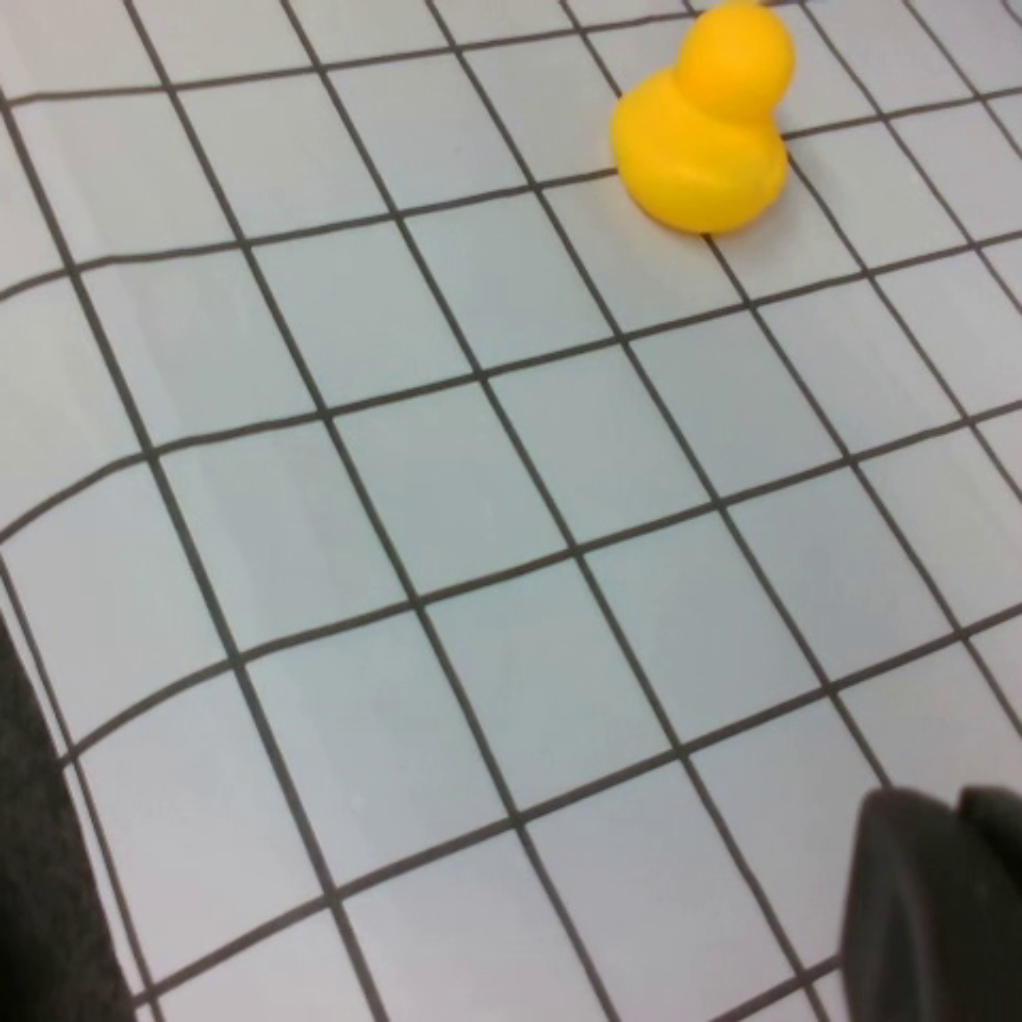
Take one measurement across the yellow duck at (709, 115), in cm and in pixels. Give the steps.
Actual size ≈ 3.9 cm
Edge pixels: (615, 108), (772, 120)
Size in pixels = √((772 - 615)² + (120 - 108)²) = 157 px
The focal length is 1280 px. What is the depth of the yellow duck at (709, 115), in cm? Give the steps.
Depth = focal length · actual size / size in pixels = 1280 · 3.9 / 157 = 31.8 cm
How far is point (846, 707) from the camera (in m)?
0.271
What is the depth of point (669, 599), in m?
0.272
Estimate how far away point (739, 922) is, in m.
0.243
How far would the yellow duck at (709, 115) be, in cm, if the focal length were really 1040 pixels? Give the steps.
Depth = focal length · actual size / size in pixels = 1040 · 3.9 / 157 = 25.8 cm
